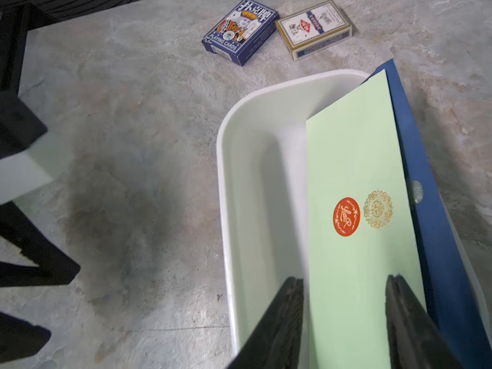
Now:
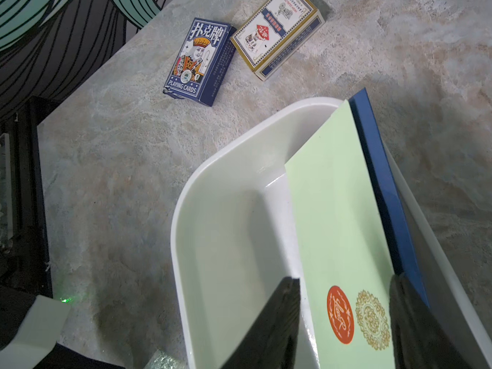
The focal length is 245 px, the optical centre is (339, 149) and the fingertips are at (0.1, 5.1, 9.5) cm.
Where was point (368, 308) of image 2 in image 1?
[375, 202]
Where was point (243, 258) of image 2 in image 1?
[253, 185]
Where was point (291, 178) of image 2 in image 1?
[311, 130]
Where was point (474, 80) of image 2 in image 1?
[448, 102]
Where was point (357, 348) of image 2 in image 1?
[358, 236]
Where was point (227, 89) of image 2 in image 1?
[260, 58]
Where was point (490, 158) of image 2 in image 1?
[452, 150]
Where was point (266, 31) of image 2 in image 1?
[308, 26]
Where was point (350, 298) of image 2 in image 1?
[360, 202]
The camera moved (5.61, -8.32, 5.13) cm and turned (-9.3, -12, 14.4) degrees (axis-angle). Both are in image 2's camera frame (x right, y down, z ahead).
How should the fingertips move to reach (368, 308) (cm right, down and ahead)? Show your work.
Same point in image 1: (375, 202)
Lens distortion: small
Without the rotation = (375, 202) rotated by (9.3, 12, -14.4) degrees = (436, 146)
Disparity in y = 146 − 308 = -162 px
Pixels from centre = 146 − 149 = -3 px
Depth = (focal length × move down − pixels from centre × move ahead) / disparity = (245 × (-8.32) − (-3) × 5.13) / (-162) = (-2038.4 − (-15.39)) / (-162) = -2023.01 / (-162) = 12.5 cm
Right of the camera ≈ 1.5 cm
Down from the camera ≈ 7.6 cm
Offset = (right, down, depth) − fingertips = (1.5, 7.6, 12.5) − (0.1, 5.1, 9.5) = (1.4, 2.5, 3.0) cm
Is that point where the fingertips would close? no
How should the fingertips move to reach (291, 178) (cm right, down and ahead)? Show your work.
Same point in image 1: (311, 130)
Lens distortion: small
Without the rotation = (311, 130) rotated by (9.3, 12, -14.4) degrees = (353, 91)
Disparity in y = 91 − 178 = -87 px
Pixels from centre = 91 − 149 = -58 px
Depth = (focal length × move down − pixels from centre × move ahead) / disparity = (245 × (-8.32) − (-58) × 5.13) / (-87) = (-2038.4 − (-297.54)) / (-87) = -1740.86 / (-87) = 20.0 cm
Right of the camera ≈ -4.0 cm
Down from the camera ≈ 2.2 cm
Offset = (right, down, depth) − fingertips = (-4.0, 2.2, 20.0) − (0.1, 5.1, 9.5) = (-4.1, -2.9, 10.5) cm
Is that point where the fingertips would close? no
